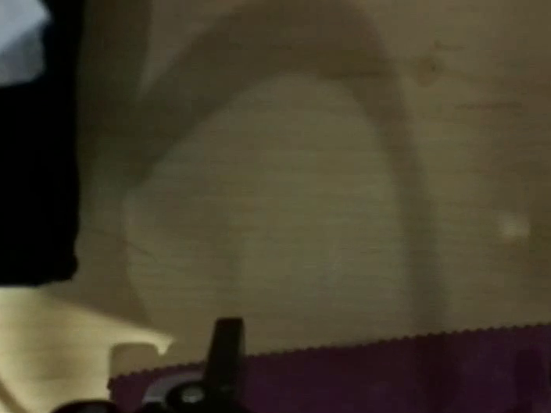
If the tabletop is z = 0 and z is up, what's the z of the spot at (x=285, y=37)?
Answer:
Its height is 0 millimeters.
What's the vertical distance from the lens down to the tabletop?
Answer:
The camera is at 149 millimeters.
